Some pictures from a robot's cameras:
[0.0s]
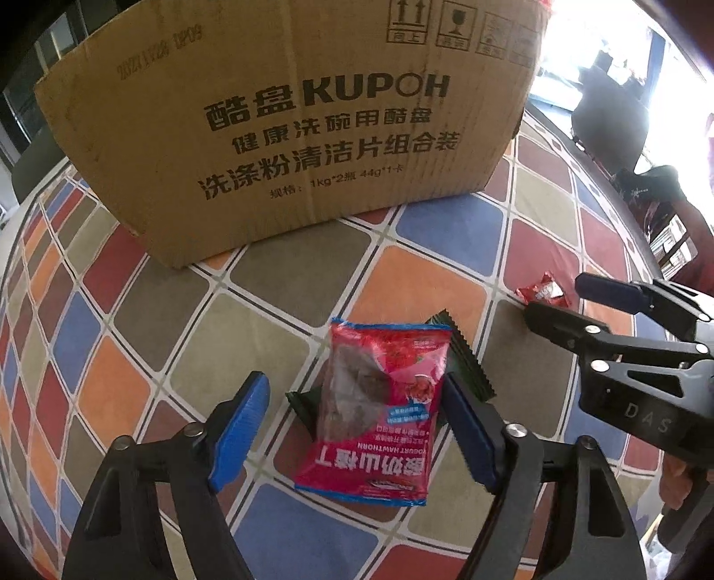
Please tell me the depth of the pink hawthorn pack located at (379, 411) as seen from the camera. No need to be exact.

10 centimeters

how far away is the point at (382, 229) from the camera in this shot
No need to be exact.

16 centimeters

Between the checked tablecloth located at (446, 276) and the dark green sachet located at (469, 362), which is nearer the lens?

The dark green sachet

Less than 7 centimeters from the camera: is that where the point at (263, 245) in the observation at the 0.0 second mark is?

No

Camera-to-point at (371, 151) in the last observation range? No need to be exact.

12 centimeters

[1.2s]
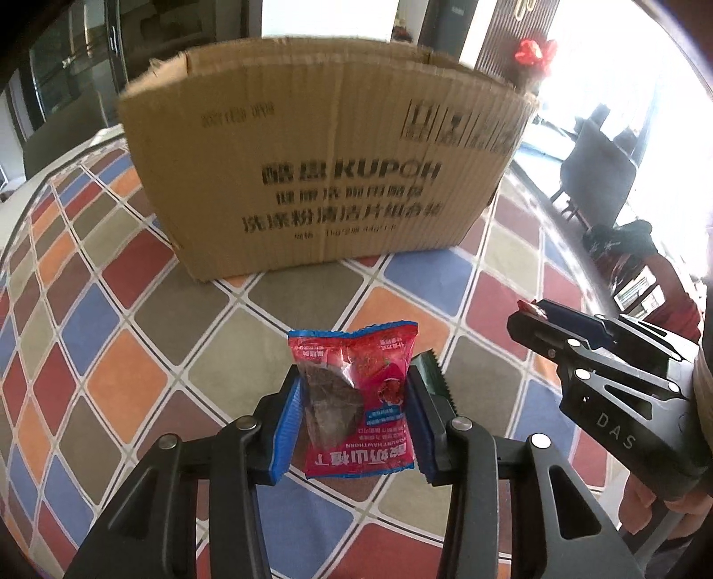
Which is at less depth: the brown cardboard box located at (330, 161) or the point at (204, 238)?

The brown cardboard box located at (330, 161)

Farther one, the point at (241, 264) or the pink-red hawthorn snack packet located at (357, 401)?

The point at (241, 264)

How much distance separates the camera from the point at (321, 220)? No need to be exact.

16 centimeters

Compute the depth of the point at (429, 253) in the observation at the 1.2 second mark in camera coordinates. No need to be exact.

23 centimeters

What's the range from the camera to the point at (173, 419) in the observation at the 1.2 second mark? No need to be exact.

14 centimeters

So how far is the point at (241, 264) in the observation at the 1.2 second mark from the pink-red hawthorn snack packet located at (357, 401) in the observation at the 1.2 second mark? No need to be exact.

12 centimeters

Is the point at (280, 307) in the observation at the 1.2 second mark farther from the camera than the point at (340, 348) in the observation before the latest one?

Yes

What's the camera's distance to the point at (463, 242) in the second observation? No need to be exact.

24 centimeters

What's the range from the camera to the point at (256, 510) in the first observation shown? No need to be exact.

10 centimeters

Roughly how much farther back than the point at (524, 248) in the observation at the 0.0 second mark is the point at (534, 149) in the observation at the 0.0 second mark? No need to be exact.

5 centimeters

